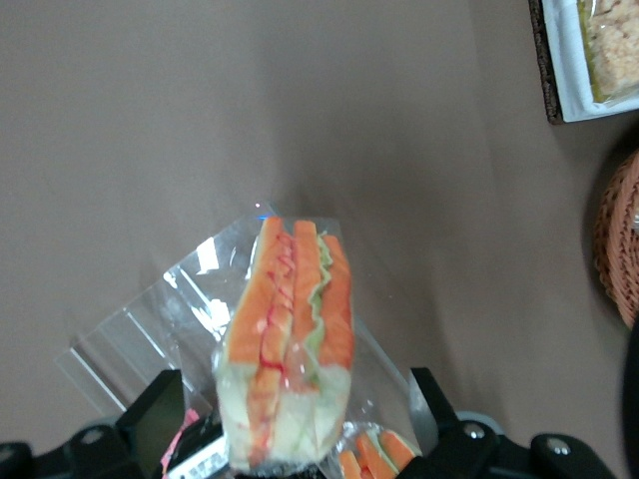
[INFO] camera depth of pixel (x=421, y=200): 0.39 metres
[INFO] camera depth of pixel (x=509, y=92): 0.39 metres
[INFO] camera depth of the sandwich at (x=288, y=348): 0.14 metres
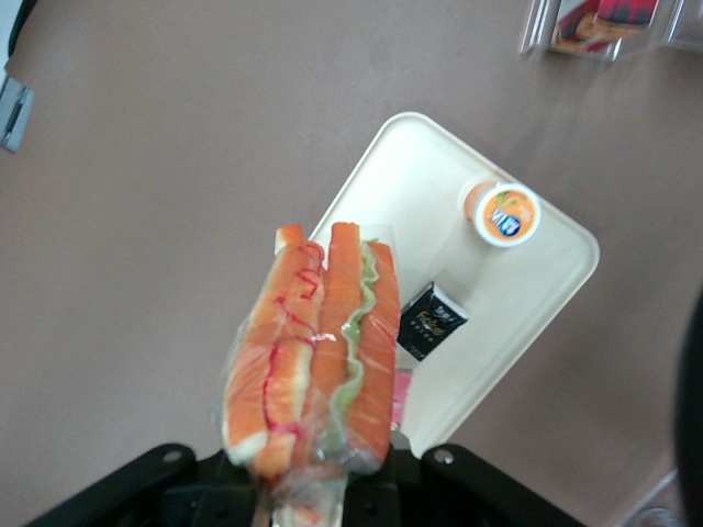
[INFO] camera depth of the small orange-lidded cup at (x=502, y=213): 0.36 metres
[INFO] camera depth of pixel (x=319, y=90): 0.43 metres
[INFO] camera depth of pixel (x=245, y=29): 0.42 metres
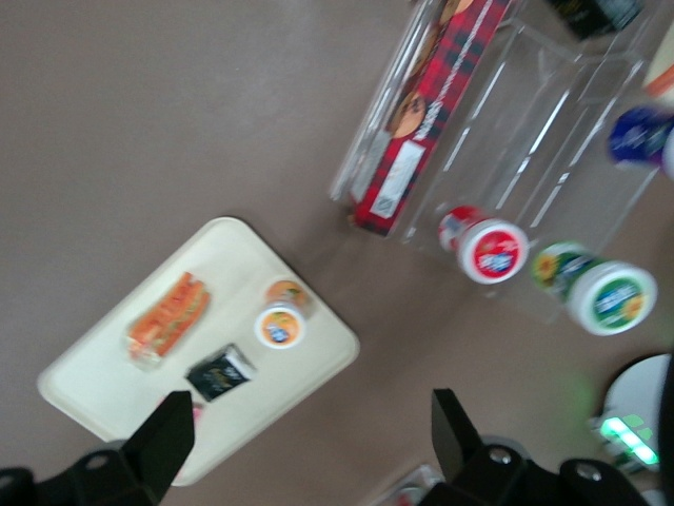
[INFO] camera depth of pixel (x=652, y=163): 0.30 metres
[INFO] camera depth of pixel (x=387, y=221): 0.40 metres
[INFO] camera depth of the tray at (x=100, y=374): 0.56 metres
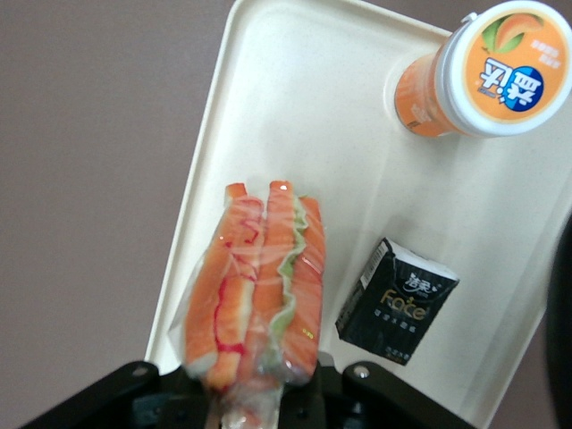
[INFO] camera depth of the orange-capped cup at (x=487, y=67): 0.14 metres
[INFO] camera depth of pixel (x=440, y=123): 0.18 metres
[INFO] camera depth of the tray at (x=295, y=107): 0.22 metres
